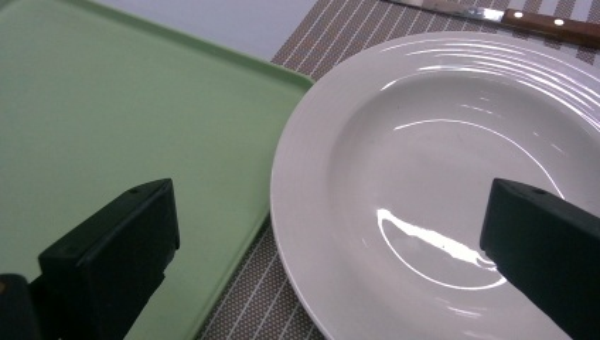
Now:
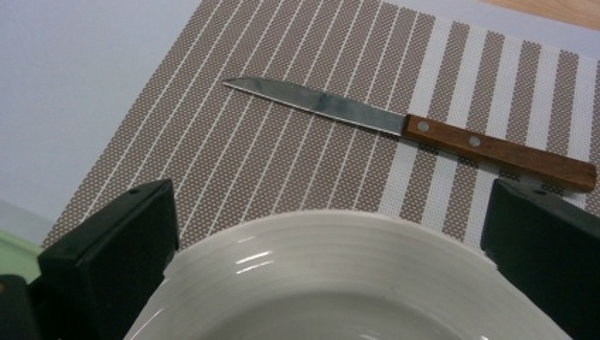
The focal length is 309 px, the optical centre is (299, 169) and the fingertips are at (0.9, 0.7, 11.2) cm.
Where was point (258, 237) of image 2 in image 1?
[400, 46]
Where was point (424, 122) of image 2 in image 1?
[519, 12]
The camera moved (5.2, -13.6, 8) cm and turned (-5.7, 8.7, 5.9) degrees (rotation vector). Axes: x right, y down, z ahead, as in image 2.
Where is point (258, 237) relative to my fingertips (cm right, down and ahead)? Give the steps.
Match in image 1: (400, 46)
Lens distortion: small
With the camera's turn undone = (400, 46) rotated by (5.7, -8.7, -5.9) degrees = (339, 6)
Disparity in y = 6 - 237 = -231 px
Pixels from centre = 6 - 169 = -163 px
Depth = (focal length * move down - pixels from centre * move ahead) / disparity = (309 * (-13.6) - (-163) * 8) / (-231) = (-4202.4 - (-1304)) / (-231) = -2898.4 / (-231) = 12.5 cm
Right of the camera = (x - centre x) * depth / focal length = (258 - 299) * 12.5 / 309 = -1.7 cm
Down from the camera = (y - centre y) * depth / focal length = (237 - 169) * 12.5 / 309 = 2.8 cm
Offset = (right, down, depth) - fingertips = (-1.7, 2.8, 12.5) - (0.9, 0.7, 11.2) = (-2.6, 2.1, 1.3) cm
Would the fingertips close on that exact spot? no
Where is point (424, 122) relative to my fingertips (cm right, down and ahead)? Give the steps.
Match in image 1: (519, 12)
Lens distortion: small
With the camera's turn undone = (519, 12) rotated by (5.7, -8.7, -5.9) degrees = (447, -32)
Disparity in y = -32 - 122 = -154 px
Pixels from centre = -32 - 169 = -201 px
Depth = (focal length * move down - pixels from centre * move ahead) / disparity = (309 * (-13.6) - (-201) * 8) / (-154) = (-4202.4 - (-1608)) / (-154) = -2594.4 / (-154) = 16.8 cm
Right of the camera = (x - centre x) * depth / focal length = (424 - 299) * 16.8 / 309 = 6.8 cm
Down from the camera = (y - centre y) * depth / focal length = (122 - 169) * 16.8 / 309 = -2.6 cm
Offset = (right, down, depth) - fingertips = (6.8, -2.6, 16.8) - (0.9, 0.7, 11.2) = (5.9, -3.3, 5.6) cm
Would the fingertips close on that exact spot? no
